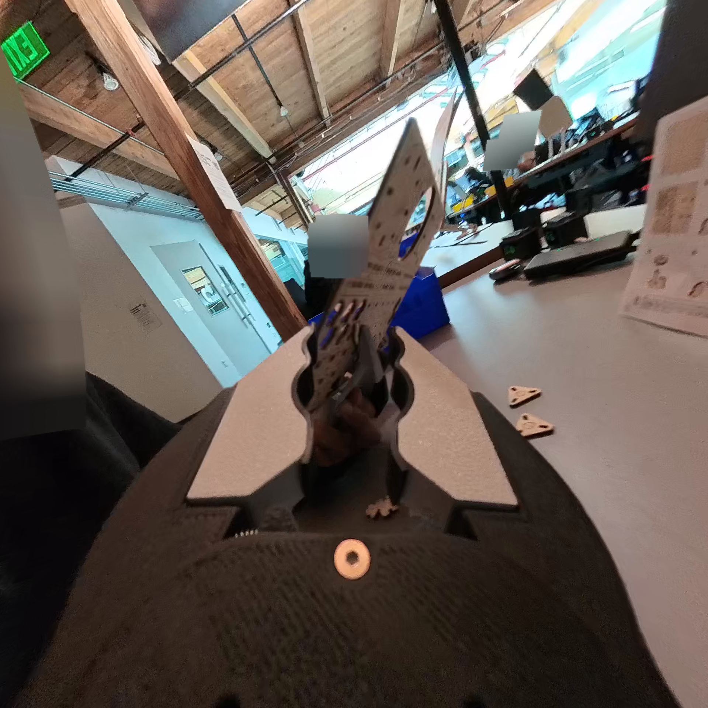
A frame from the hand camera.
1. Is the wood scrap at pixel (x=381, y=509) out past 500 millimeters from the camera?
No.
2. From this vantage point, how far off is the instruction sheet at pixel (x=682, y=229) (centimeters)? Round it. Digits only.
24
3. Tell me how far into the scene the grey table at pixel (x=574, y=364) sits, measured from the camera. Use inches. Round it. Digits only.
11
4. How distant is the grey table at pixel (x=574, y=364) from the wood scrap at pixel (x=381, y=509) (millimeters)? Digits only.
219
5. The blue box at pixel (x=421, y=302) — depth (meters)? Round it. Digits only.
0.51
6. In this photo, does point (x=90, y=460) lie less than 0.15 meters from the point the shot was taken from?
No.
